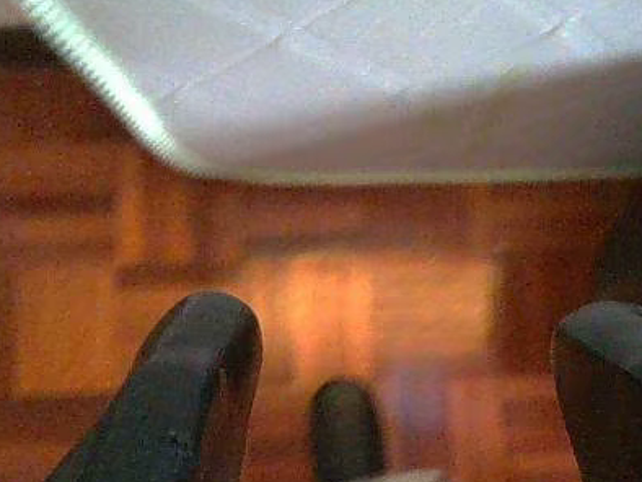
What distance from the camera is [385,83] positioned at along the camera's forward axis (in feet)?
1.447

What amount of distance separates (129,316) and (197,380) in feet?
2.024

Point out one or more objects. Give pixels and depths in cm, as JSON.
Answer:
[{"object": "reddish-brown wooden parquet floor", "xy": [48, 280], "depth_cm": 67.2}]

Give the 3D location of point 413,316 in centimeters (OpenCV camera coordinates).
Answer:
(9.2, 7.8, 65.6)

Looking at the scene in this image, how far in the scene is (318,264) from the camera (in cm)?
66.1

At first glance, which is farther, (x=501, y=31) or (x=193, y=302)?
(x=501, y=31)

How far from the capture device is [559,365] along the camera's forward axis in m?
0.101

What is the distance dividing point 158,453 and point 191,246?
61.5 cm

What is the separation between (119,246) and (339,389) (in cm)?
26.2

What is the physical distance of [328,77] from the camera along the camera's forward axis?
43.7 cm

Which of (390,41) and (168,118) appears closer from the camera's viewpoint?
(390,41)

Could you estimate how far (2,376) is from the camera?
0.661 meters

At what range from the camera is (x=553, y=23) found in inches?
14.26

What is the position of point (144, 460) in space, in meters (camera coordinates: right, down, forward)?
(-0.017, 0.021, 0.062)

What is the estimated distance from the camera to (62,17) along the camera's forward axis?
37.4cm

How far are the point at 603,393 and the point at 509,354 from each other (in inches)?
22.94

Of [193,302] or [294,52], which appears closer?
[193,302]

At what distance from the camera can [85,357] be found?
65.8cm
